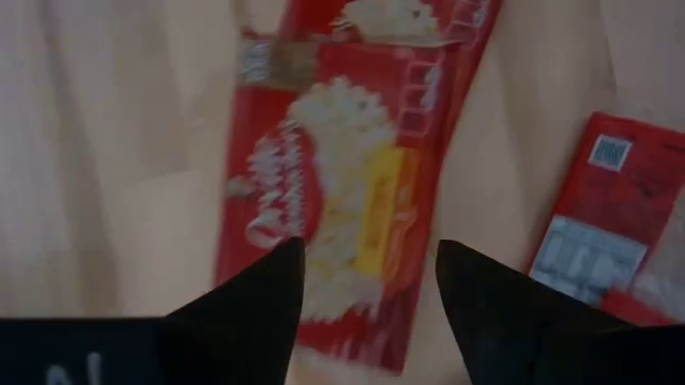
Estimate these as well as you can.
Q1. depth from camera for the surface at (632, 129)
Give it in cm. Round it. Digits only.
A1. 15

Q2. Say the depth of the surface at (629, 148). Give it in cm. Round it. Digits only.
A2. 15

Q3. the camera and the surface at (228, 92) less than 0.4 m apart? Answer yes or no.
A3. Yes

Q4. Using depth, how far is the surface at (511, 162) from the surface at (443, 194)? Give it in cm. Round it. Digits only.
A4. 4

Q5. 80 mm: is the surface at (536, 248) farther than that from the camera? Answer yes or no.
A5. Yes

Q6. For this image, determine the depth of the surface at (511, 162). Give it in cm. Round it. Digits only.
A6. 17

